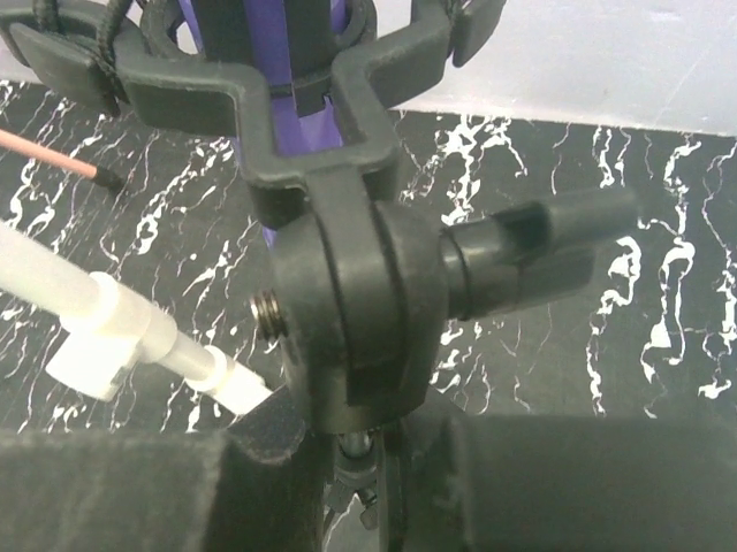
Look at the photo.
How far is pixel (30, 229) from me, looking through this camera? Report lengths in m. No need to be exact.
0.52 m
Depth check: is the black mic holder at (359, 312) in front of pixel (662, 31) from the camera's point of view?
yes
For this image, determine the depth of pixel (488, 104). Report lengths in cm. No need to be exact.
48 cm
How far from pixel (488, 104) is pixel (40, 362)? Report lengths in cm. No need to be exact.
48 cm
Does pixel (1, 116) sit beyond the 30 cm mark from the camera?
yes
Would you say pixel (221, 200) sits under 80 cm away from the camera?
yes
